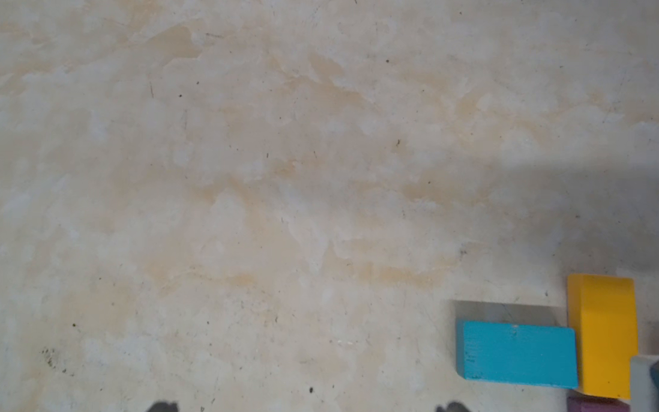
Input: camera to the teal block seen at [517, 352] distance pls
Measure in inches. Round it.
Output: 9
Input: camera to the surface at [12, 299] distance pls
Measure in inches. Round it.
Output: 10
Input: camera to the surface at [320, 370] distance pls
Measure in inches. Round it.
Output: 10
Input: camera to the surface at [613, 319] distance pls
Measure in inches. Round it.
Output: 9
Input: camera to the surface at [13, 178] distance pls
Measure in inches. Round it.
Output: 10
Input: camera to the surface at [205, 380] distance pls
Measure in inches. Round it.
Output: 10
